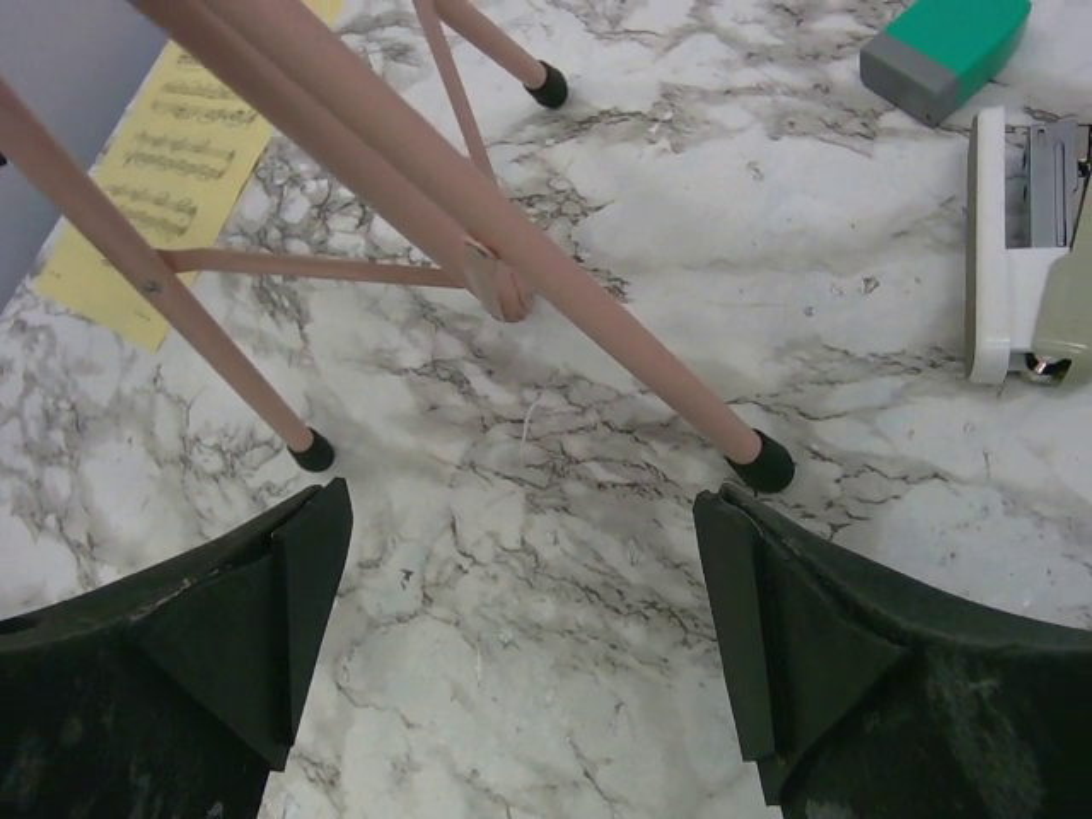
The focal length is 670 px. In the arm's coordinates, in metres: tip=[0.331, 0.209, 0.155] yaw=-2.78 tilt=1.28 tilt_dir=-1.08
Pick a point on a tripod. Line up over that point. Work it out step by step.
Tripod: pixel (267, 50)
Going straight down, the gripper lands at: (683, 581)
Error right in the picture ≈ -0.023 m
Error up in the picture ≈ 0.076 m
Picture right, in the arm's axes = (cos(yaw), sin(yaw)) = (cos(-2.78), sin(-2.78)) = (-0.935, -0.354)
Picture up, in the arm's axes = (-sin(yaw), cos(yaw)) = (0.354, -0.935)
Move = error right · picture right + error up · picture up = -0.023 · (-0.935, -0.354) + 0.076 · (0.354, -0.935) = (0.048, -0.063) m
New position = tip + move = (0.331, 0.209) + (0.048, -0.063) = (0.379, 0.146) m
Length of the move = √(0.048² + (-0.063)²) = 0.079 m
Lined up before moving (within 0.02 m)? 0.079 ≥ 0.02, so no
